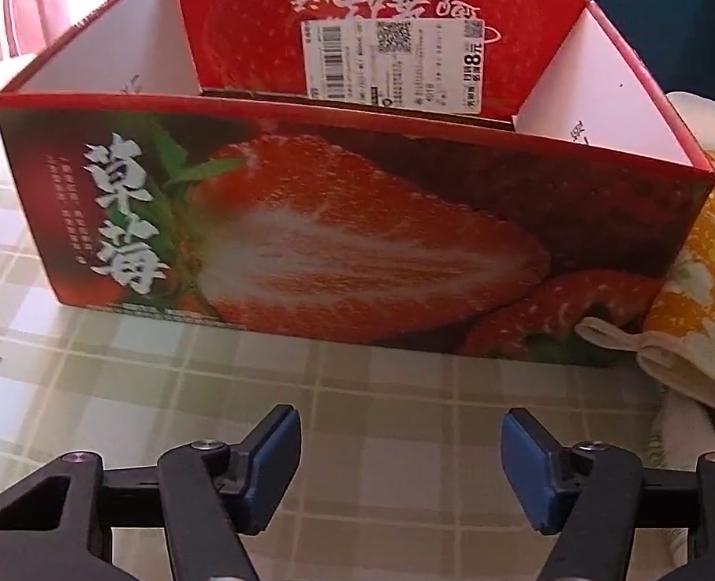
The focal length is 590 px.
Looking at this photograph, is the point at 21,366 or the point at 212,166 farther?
the point at 21,366

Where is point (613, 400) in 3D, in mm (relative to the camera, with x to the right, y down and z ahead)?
(135, 59, 286)

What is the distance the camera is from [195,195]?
9.41 inches

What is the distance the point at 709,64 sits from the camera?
1.648 feet

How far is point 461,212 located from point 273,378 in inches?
4.86

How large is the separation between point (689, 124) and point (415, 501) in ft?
1.300

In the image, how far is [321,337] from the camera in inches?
11.85

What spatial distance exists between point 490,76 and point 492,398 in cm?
25.3

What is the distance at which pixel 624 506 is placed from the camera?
76 mm

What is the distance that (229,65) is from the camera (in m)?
0.426

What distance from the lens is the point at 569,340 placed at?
28.7cm

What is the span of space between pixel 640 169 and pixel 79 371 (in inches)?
10.94

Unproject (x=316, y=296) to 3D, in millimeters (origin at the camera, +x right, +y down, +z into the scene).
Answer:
(-19, 3, 278)

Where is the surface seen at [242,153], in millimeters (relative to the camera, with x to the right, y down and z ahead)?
(-45, -53, 221)

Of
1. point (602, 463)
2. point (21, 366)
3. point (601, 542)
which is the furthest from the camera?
point (21, 366)

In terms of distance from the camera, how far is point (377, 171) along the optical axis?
0.729 feet

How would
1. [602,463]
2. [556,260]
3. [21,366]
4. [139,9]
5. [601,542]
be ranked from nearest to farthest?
[601,542] → [602,463] → [556,260] → [21,366] → [139,9]

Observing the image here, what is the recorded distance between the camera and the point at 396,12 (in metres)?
0.388

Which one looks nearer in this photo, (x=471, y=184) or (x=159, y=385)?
(x=471, y=184)

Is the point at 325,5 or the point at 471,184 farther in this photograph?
the point at 325,5

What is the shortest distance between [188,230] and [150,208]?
2.0cm

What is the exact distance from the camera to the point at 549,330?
0.283 metres

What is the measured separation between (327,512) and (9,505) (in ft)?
0.583
